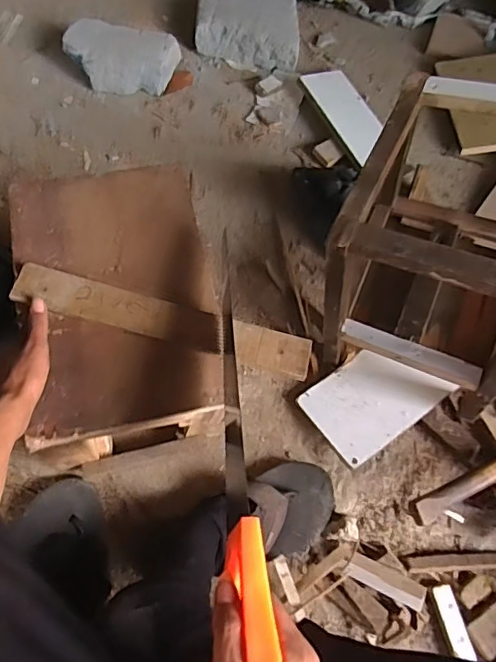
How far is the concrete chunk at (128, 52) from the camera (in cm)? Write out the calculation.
Endpoints: (61, 43), (179, 64)
Real span ≈ 22.9 cm
Span in the image = √((179 − 61)² + (64 − 43)²) = 120 px
Focal length ≈ 520 px
Depth = focal length × real span / span in the image = 520 × 22.9 / 120 = 99.2 cm
